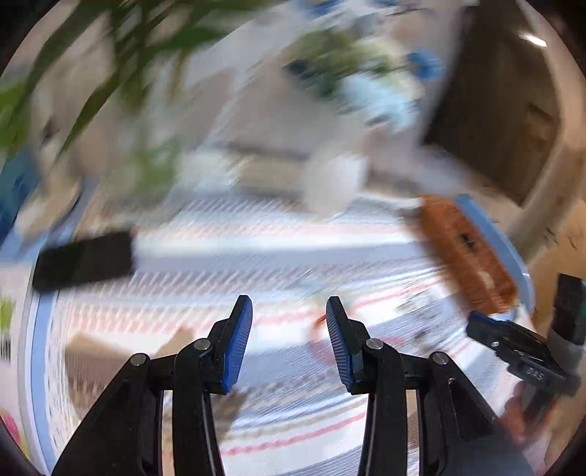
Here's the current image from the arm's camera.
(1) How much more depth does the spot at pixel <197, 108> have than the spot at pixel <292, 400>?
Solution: 0.116 m
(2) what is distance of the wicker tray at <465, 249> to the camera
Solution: 0.300 m
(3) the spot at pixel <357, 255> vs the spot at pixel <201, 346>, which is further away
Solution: the spot at pixel <357, 255>
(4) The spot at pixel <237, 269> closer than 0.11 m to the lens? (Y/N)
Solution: N
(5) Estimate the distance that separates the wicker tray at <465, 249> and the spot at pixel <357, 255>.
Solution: 0.202 m
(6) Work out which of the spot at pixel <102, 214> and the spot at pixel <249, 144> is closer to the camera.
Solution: the spot at pixel <102, 214>
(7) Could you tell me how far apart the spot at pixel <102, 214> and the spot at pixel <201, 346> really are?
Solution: 0.305 m
